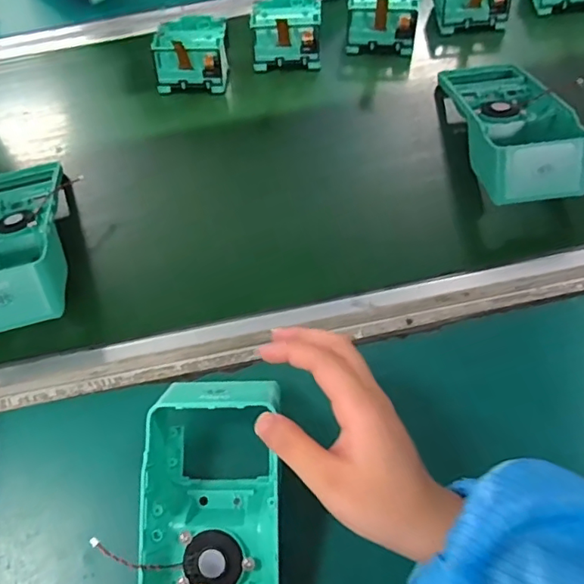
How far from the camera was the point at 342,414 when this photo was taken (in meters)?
0.272

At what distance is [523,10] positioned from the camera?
0.616 metres

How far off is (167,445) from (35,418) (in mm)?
111

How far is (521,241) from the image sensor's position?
0.447 metres

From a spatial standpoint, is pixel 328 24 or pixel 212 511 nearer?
pixel 212 511

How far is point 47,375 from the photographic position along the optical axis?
401mm

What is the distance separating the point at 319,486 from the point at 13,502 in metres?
0.222

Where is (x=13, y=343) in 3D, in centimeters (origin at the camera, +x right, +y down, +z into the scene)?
(-22.6, 4.2, 42.0)

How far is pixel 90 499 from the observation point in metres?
0.349

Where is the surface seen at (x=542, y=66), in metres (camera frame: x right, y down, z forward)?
(0.262, -0.235, 0.567)

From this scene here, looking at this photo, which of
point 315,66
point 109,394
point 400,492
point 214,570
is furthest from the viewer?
point 315,66

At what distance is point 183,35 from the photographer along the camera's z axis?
1.847 ft

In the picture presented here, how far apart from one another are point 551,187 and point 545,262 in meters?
0.062

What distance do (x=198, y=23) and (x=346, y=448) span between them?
0.499 m

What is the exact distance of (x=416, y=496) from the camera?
26.0 centimetres

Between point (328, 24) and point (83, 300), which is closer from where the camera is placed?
point (83, 300)

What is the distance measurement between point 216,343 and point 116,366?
0.260 ft

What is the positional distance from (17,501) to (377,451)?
252 mm

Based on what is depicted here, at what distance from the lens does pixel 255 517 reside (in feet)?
1.032

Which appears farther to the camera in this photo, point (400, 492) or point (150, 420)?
point (150, 420)

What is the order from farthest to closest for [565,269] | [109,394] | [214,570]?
[565,269]
[109,394]
[214,570]

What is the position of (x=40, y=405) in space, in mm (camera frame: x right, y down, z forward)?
(-187, 85, 383)

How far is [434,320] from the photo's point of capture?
1.352 feet
